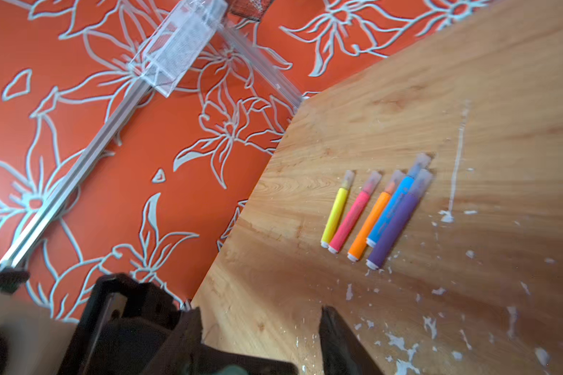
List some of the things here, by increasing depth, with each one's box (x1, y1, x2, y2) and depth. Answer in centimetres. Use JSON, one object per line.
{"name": "purple marker", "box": [366, 169, 433, 270], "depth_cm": 30.0}
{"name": "blue marker", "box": [366, 153, 431, 247], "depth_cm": 32.0}
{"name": "orange marker", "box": [347, 170, 405, 262], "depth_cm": 32.4}
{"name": "pink marker", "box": [328, 172, 382, 254], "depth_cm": 36.0}
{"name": "yellow marker", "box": [321, 170, 355, 248], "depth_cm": 38.9}

